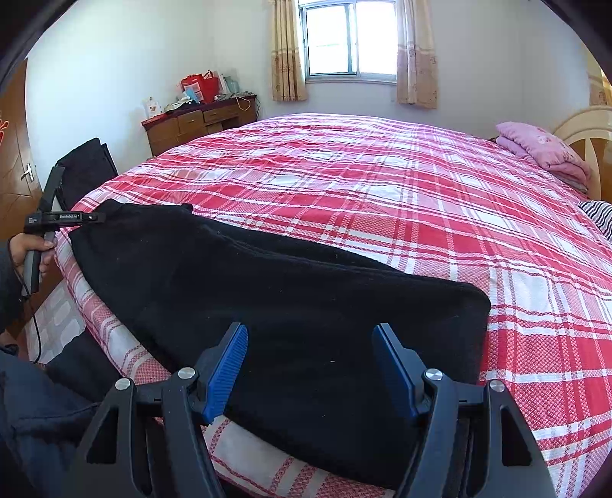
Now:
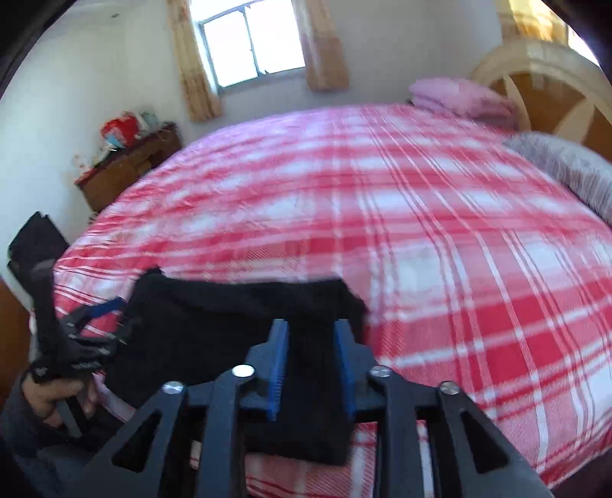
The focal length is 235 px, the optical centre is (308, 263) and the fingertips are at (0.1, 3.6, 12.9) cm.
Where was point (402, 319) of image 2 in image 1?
[519, 331]
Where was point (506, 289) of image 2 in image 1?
[594, 330]
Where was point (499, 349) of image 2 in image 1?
[592, 381]
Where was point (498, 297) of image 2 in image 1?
[589, 334]
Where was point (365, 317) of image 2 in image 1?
[488, 321]
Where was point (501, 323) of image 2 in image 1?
[593, 358]
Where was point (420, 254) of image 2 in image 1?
[531, 275]
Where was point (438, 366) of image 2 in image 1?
[549, 386]
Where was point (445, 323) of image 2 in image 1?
[554, 345]
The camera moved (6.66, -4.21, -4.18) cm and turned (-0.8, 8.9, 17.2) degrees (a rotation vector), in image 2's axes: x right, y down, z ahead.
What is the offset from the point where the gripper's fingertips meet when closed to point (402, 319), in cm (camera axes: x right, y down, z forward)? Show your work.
Match in image 1: (519, 331)
Lens distortion: too large to triangulate
Estimated depth ≈ 17.7 cm
Right of the camera ≈ 7.7 cm
Down from the camera ≈ 4.5 cm
Offset = (right, down, depth) - fingertips = (7.7, 4.5, 17.7) - (0.1, 3.6, 12.9) = (7.6, 0.9, 4.8) cm
If I closed now, would that point be between the fingertips? no
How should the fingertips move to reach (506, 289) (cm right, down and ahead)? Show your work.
Match in image 1: (594, 330)
Lens distortion: too large to triangulate
Estimated depth ≈ 15.7 cm
Right of the camera ≈ 18.1 cm
Down from the camera ≈ 2.4 cm
Offset = (right, down, depth) - fingertips = (18.1, 2.4, 15.7) - (0.1, 3.6, 12.9) = (18.0, -1.2, 2.8) cm
If I closed now, would that point be between the fingertips? no
